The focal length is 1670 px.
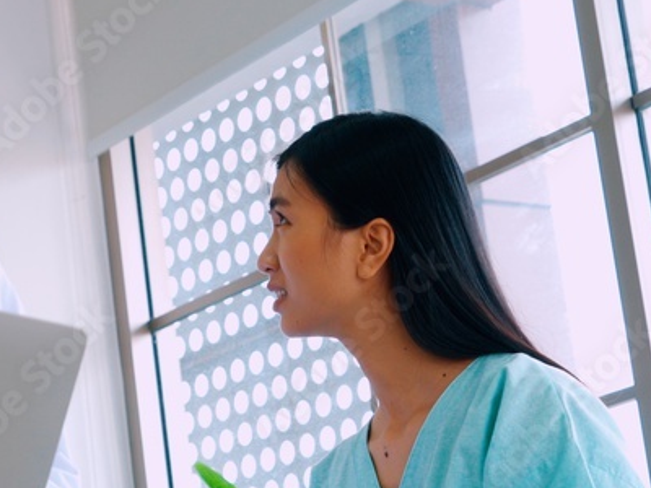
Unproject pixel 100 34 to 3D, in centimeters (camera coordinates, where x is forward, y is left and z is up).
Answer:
(498, 67, 63)

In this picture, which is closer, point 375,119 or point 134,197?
point 375,119

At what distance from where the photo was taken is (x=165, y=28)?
4.70m

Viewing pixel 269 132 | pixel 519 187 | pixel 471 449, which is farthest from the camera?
pixel 269 132

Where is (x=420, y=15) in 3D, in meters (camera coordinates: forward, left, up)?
(4.17, -0.23, 0.56)

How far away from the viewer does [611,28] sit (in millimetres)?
3682

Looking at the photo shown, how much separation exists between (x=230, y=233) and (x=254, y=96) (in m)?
0.39

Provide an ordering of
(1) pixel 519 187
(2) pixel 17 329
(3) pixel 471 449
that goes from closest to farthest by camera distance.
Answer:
(2) pixel 17 329 → (3) pixel 471 449 → (1) pixel 519 187

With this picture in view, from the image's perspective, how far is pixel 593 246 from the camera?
368 cm

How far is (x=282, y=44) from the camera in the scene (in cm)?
440

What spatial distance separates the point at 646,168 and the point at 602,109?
0.16 meters

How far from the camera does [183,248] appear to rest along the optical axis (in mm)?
4943

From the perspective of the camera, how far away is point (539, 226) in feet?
12.5

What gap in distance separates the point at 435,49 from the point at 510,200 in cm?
46

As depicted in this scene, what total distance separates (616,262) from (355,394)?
35.4 inches

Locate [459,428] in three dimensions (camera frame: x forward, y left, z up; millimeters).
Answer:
(1876, -149, -206)

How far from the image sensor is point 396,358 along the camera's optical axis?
6.57 feet

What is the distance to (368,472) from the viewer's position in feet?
6.57

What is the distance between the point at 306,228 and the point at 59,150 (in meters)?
3.09

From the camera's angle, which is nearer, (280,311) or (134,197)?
(280,311)

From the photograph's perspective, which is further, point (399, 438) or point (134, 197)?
point (134, 197)

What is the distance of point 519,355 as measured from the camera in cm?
191

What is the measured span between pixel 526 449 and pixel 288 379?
268cm
